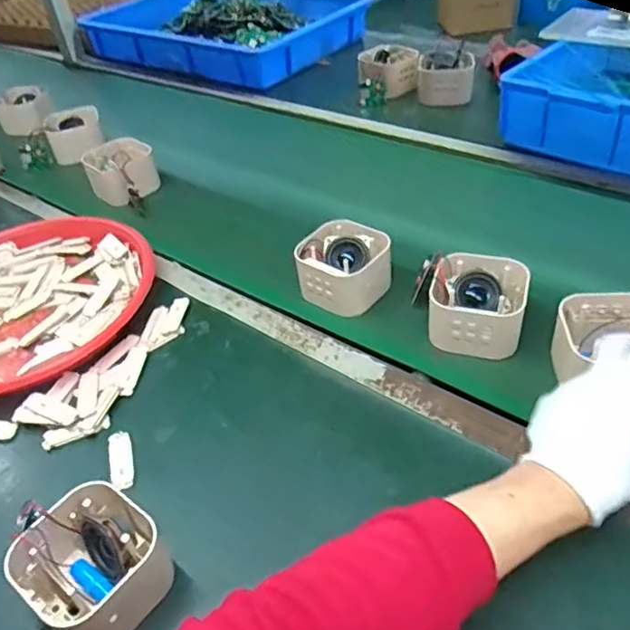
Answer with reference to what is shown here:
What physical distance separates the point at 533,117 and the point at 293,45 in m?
0.525

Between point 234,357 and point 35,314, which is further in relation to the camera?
point 35,314

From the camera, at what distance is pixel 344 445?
20.55 inches

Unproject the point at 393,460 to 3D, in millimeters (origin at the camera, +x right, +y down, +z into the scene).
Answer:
(65, 120, 507)

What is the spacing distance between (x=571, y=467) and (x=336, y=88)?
1046 millimetres

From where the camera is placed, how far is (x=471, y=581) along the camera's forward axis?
0.345m

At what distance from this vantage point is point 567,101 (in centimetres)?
77.5

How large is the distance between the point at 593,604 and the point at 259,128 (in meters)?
1.126

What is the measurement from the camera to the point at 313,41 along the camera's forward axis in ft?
3.924

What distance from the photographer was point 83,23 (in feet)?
4.402

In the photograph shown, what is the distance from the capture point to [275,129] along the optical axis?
1319mm

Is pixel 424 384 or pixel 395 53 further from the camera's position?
pixel 395 53

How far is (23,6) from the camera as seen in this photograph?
1.847 meters

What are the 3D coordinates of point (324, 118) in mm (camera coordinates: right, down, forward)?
(16, -340, 1051)

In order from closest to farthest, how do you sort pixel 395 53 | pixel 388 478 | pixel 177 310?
pixel 388 478
pixel 177 310
pixel 395 53

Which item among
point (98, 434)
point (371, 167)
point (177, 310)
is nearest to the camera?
point (98, 434)

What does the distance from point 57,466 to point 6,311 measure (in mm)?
245

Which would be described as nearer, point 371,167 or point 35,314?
point 35,314

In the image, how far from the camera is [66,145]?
1012 mm

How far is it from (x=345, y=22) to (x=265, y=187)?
1.245 ft

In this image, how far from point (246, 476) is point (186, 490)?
52 mm

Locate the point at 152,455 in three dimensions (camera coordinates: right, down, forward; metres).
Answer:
(-0.143, 0.124, 0.538)

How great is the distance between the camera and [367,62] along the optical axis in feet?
3.405
